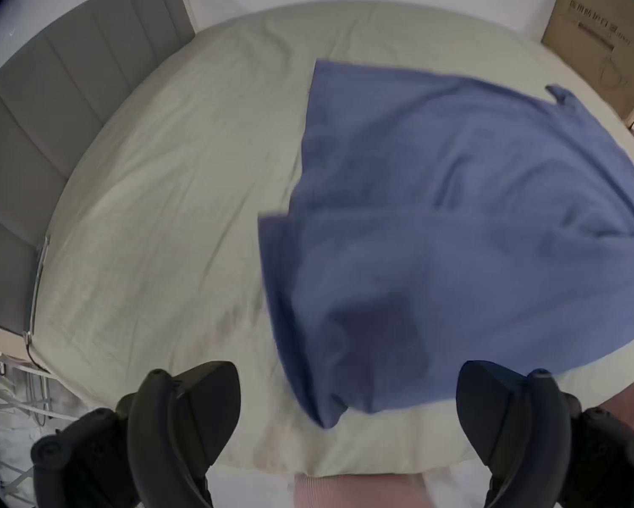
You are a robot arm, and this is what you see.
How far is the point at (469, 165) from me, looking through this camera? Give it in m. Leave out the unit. 0.179
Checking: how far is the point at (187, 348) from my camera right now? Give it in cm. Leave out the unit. 15.2
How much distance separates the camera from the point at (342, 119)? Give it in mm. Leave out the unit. 222
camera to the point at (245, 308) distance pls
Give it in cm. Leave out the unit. 15.8
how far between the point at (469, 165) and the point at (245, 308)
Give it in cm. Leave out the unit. 22.1
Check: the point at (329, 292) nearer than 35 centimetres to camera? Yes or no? yes
